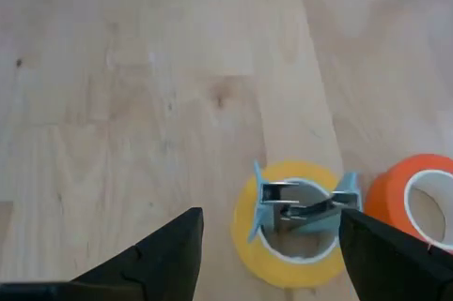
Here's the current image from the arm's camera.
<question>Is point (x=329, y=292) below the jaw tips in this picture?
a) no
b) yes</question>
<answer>b</answer>
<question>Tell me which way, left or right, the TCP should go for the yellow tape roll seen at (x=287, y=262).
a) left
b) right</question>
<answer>b</answer>
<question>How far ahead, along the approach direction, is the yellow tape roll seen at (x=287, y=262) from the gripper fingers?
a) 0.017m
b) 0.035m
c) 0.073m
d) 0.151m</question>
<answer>a</answer>
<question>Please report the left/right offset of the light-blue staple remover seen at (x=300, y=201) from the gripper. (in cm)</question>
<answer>1.8cm to the right</answer>
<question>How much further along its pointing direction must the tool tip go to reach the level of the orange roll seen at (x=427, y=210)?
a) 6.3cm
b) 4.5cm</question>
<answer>a</answer>
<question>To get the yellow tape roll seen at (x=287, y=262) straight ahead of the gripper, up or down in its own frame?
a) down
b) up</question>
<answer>a</answer>
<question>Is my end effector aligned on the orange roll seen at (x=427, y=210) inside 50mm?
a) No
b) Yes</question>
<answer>a</answer>
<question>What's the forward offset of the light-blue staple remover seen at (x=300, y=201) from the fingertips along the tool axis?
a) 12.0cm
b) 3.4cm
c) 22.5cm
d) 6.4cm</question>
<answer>b</answer>
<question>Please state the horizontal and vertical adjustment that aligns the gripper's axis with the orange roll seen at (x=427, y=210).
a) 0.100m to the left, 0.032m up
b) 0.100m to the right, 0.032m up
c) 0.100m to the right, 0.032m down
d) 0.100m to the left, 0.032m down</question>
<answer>c</answer>
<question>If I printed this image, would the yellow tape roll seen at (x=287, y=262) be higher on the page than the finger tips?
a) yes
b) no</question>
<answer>b</answer>
